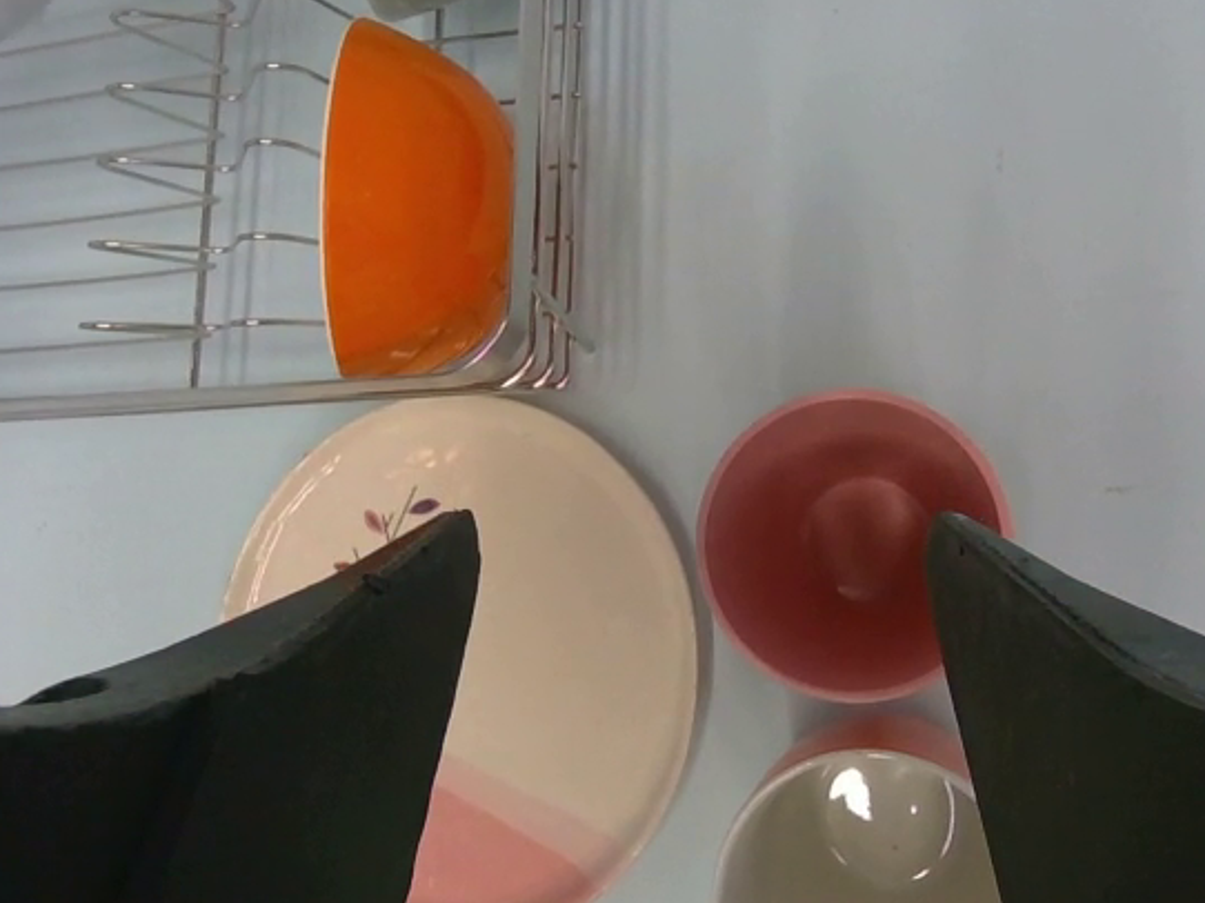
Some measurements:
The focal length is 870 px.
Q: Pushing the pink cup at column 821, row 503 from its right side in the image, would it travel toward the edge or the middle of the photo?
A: the middle
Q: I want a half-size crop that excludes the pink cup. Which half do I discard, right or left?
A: right
